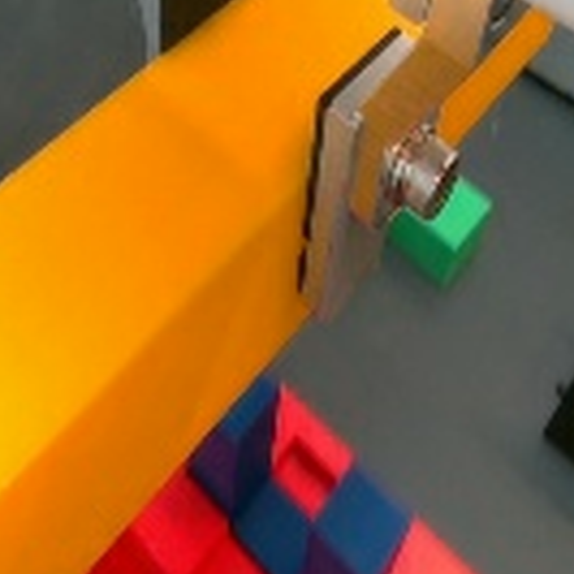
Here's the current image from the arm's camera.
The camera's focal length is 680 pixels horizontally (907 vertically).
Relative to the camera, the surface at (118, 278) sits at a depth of 12.0 cm.
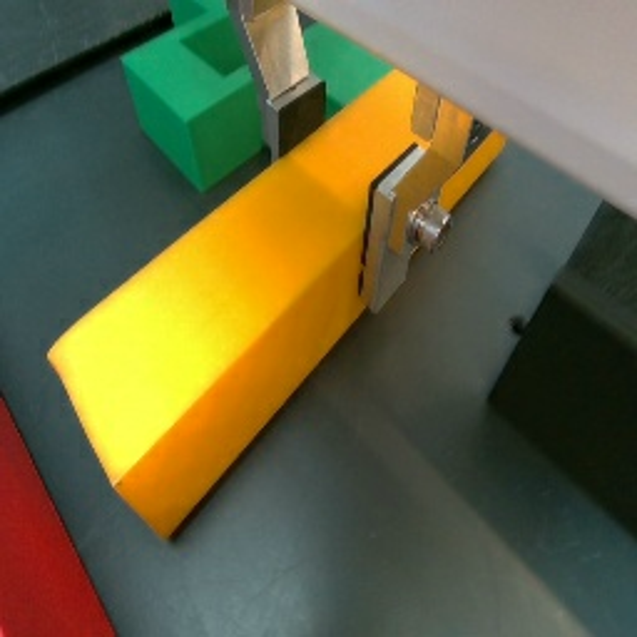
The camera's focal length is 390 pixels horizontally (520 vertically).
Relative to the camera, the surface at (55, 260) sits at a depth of 17.2 cm.
